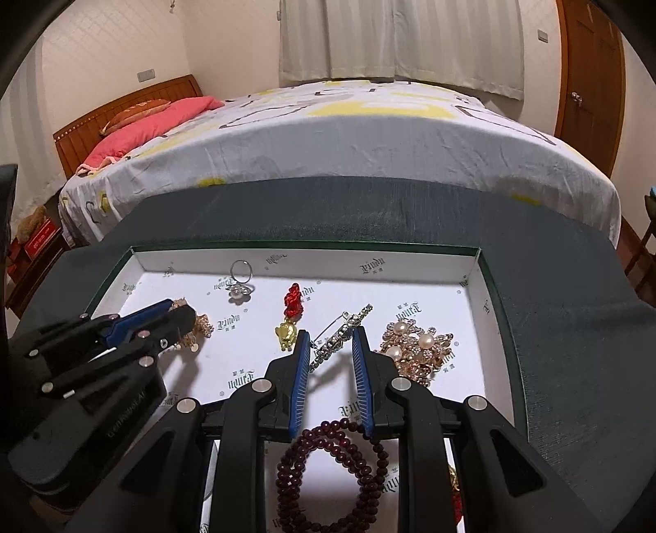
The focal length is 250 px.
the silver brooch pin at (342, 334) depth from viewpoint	6.0 inches
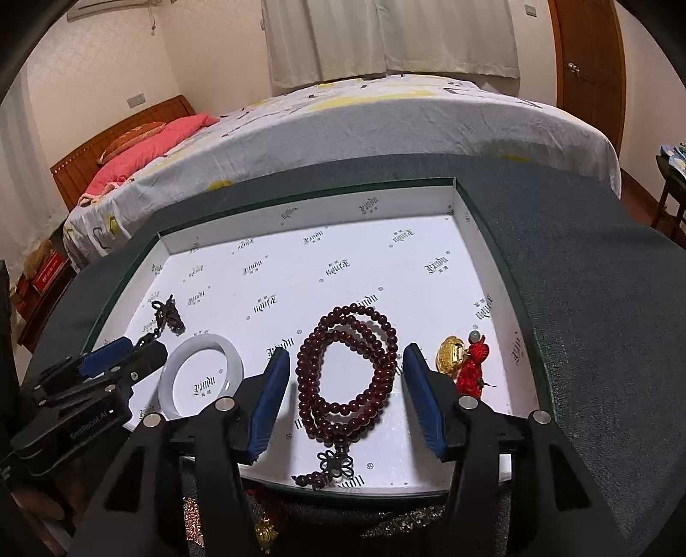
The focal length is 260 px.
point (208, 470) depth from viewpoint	1.9 inches
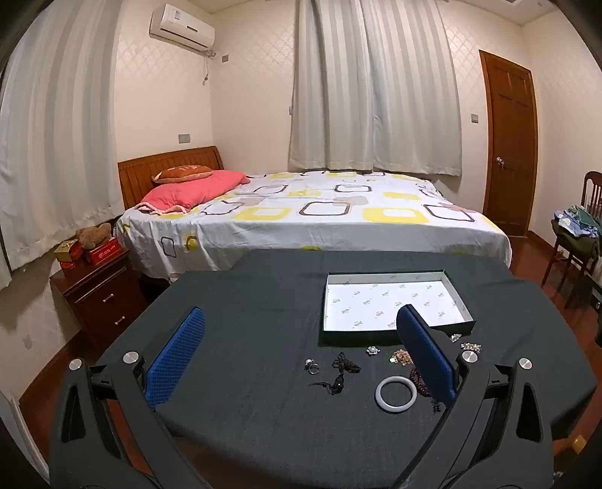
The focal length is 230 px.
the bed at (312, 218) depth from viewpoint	35.7 inches
